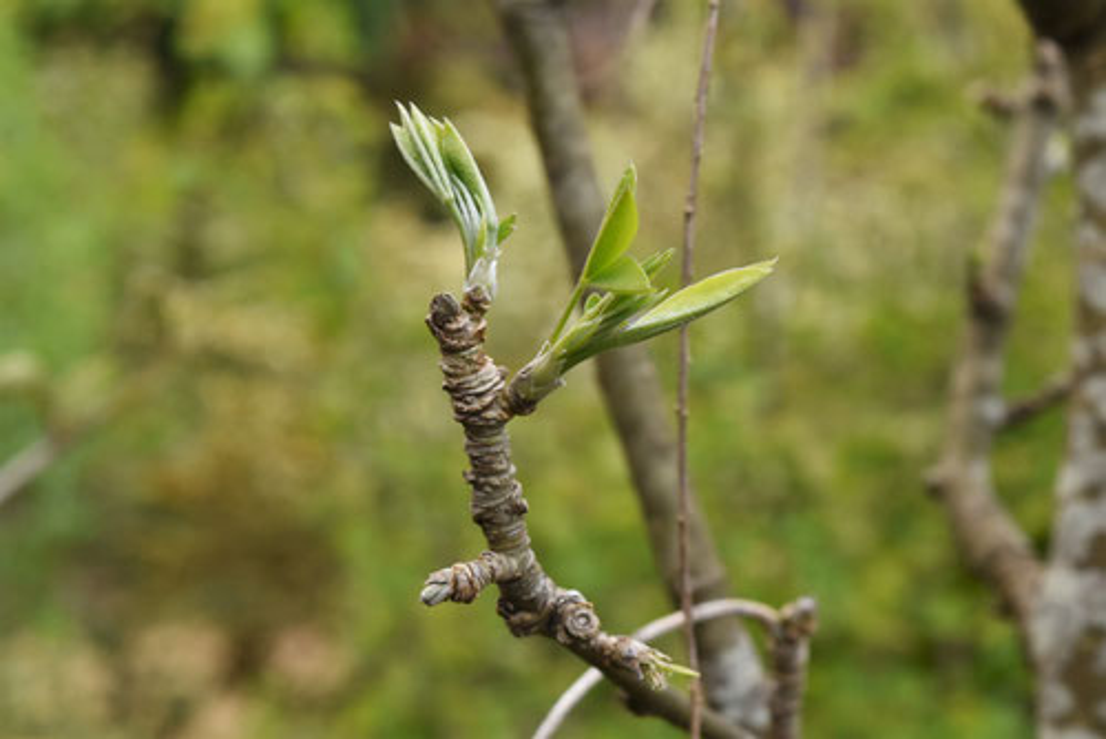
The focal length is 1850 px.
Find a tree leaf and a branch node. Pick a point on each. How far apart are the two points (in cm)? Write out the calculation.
Tree leaf: at (695, 302), depth: about 38.7 cm
Branch node: at (467, 578), depth: about 38.9 cm
Offset in the image plane: about 7.5 cm
Depth offset = 38.9 - 38.7 = 0.2 cm
Straight-line distance = sqrt(offset in the image plane^2 + depth offset^2) = sqrt(7.5^2 + 0.2^2) = 7.5 cm
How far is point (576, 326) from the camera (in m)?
0.386
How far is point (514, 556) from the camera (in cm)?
40.8
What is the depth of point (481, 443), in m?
0.404
